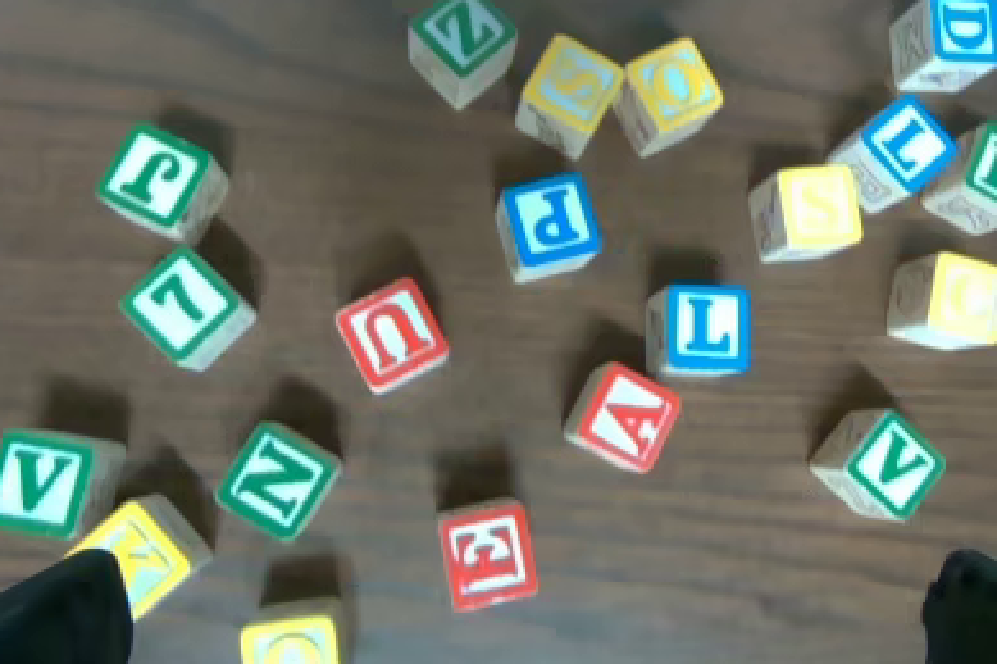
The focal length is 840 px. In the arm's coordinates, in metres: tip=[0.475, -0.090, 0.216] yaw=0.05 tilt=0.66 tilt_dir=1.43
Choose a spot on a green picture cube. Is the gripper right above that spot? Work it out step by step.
Green picture cube: at (285, 473)
Spot straight below the gripper: (434, 508)
Error right in the picture ≈ -0.050 m
Error up in the picture ≈ 0.013 m
Picture right, in the arm's axes = (cos(yaw), sin(yaw)) = (cos(0.05), sin(0.05)) = (0.999, 0.050)
Picture up, in the arm's axes = (-sin(yaw), cos(yaw)) = (-0.050, 0.999)
Move = error right · picture right + error up · picture up = -0.050 · (0.999, 0.050) + 0.013 · (-0.050, 0.999) = (-0.051, 0.010) m
New position = tip + move = (0.475, -0.090) + (-0.051, 0.010) = (0.424, -0.080) m
Length of the move = √((-0.051)² + 0.010²) = 0.052 m
Lined up (within 0.02 m)? 0.052 ≥ 0.02, so no
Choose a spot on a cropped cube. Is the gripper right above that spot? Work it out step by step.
Cropped cube: at (165, 185)
Spot straight below the gripper: (434, 508)
Error right in the picture ≈ -0.096 m
Error up in the picture ≈ 0.109 m
Picture right, in the arm's axes = (cos(yaw), sin(yaw)) = (cos(0.05), sin(0.05)) = (0.999, 0.050)
Picture up, in the arm's axes = (-sin(yaw), cos(yaw)) = (-0.050, 0.999)
Move = error right · picture right + error up · picture up = -0.096 · (0.999, 0.050) + 0.109 · (-0.050, 0.999) = (-0.101, 0.104) m
New position = tip + move = (0.475, -0.090) + (-0.101, 0.104) = (0.374, 0.014) m
Length of the move = √((-0.101)² + 0.104²) = 0.145 m
Lined up (within 0.02 m)? 0.145 ≥ 0.02, so no
